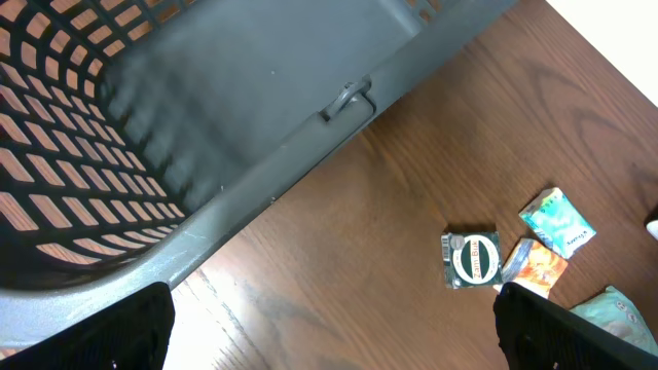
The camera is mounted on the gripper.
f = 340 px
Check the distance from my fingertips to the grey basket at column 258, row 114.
Approximately 0.311 m.
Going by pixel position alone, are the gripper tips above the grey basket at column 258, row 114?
No.
